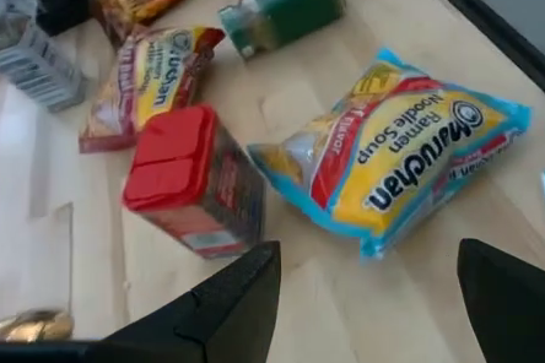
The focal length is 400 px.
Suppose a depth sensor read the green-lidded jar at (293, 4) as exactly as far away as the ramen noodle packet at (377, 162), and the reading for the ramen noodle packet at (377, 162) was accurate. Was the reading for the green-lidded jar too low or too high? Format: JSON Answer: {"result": "too low"}
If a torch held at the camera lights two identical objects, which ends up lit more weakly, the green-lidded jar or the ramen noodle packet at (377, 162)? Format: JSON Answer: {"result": "the green-lidded jar"}
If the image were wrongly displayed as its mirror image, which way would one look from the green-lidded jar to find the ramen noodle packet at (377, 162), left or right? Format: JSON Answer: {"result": "left"}
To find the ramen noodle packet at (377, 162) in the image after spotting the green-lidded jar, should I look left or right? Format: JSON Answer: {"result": "right"}
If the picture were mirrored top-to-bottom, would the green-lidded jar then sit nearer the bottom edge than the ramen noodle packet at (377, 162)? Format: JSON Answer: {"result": "yes"}
